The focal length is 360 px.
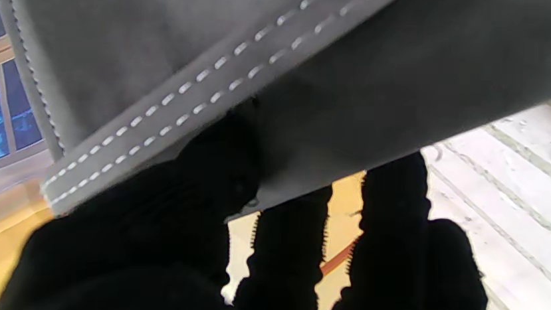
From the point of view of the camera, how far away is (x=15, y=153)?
552 mm

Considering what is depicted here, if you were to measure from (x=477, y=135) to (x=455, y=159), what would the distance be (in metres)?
0.042

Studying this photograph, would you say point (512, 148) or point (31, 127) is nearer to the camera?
point (512, 148)

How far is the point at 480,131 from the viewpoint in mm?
245

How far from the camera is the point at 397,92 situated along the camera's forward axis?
95mm

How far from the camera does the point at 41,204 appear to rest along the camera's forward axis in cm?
50.9

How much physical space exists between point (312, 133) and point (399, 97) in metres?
0.023

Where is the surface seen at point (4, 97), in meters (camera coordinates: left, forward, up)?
(0.478, 0.605, 0.101)

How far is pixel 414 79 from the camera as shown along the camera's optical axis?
3.69 inches

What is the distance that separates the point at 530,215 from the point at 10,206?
2.063 ft

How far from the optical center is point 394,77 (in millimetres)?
94

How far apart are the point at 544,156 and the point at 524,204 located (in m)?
0.048

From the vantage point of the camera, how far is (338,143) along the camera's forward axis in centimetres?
9.9

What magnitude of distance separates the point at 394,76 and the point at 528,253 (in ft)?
0.775

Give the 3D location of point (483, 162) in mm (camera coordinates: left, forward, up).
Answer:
(-139, 257, -6)

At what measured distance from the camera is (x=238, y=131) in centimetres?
10.6

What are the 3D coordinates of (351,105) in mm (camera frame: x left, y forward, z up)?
(-19, 97, 13)

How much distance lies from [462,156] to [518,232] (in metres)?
0.062

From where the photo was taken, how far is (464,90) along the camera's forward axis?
0.093 m
